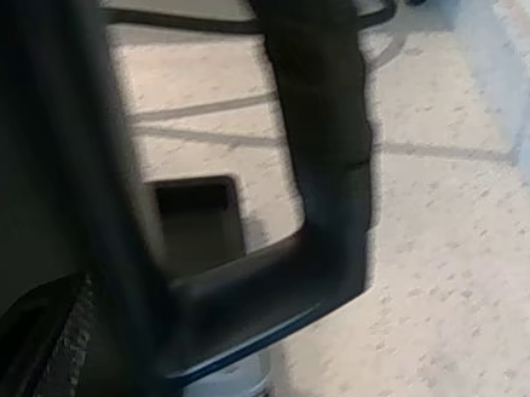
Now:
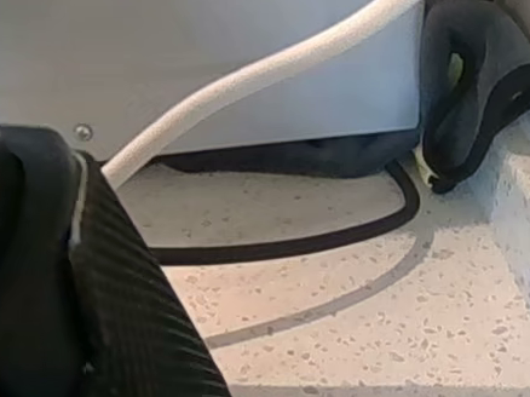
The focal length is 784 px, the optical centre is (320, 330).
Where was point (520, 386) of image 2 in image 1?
[472, 148]
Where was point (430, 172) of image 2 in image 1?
out of view
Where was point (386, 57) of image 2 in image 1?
out of view
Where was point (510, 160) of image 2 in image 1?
out of view
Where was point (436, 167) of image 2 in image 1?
out of view
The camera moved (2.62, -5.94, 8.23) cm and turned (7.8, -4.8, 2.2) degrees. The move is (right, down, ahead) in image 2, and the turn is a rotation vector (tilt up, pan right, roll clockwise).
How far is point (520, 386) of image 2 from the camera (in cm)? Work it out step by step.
Same point in image 1: (472, 148)
Lens distortion: small
Without the rotation = (472, 148) rotated by (-7.8, 4.8, -2.2) degrees = (532, 248)
Parallax in y = 248 − 386 = -138 px
Pixels from centre = 248 − 330 = -82 px
Depth = (focal length × move down − pixels from centre × move ahead) / parallax = (784 × (-5.94) − (-82) × 8.23) / (-138) = (-4656.96 − (-674.86)) / (-138) = -3982.1 / (-138) = 28.9 cm
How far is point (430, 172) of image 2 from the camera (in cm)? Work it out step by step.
Same point in image 1: out of view, so can't triangulate
Depth ≈ 36.1 cm
